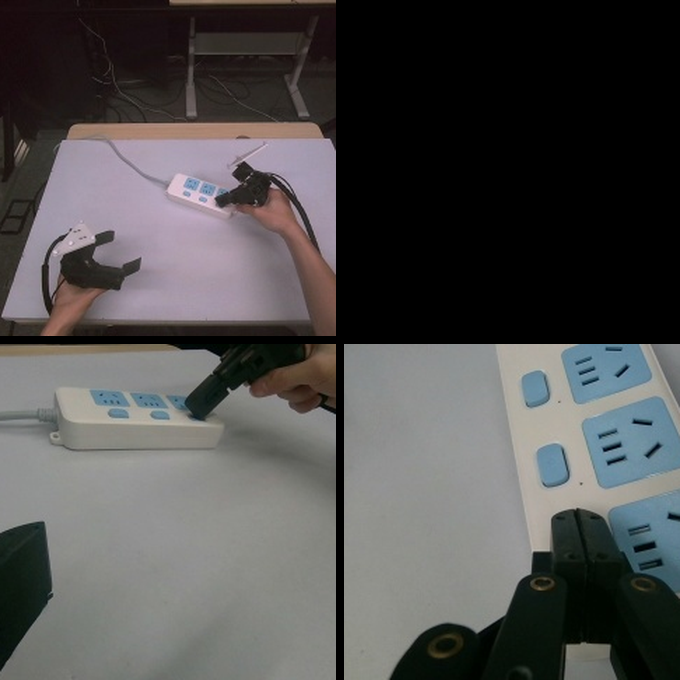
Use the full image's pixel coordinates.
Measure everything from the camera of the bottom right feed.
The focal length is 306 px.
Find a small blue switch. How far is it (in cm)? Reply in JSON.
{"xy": [551, 465], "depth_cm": 12.5}
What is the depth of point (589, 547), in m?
0.077
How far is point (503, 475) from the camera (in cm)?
16.6
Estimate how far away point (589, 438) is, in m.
0.125
